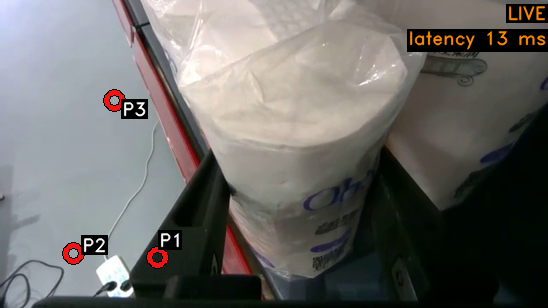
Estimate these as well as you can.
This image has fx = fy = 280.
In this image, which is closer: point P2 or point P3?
Point P2.
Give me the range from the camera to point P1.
0.07 metres.
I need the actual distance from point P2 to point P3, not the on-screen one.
0.83 metres.
